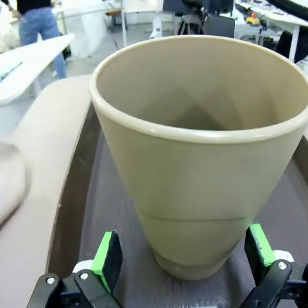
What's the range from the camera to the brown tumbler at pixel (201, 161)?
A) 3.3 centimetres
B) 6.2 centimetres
B
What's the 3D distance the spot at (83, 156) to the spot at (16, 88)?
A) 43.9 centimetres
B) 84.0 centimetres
A
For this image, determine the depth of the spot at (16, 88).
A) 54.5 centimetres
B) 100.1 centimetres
A
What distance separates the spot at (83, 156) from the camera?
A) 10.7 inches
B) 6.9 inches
A
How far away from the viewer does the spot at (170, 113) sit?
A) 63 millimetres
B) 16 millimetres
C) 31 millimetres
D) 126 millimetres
D
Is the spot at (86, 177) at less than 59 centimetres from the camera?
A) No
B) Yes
B
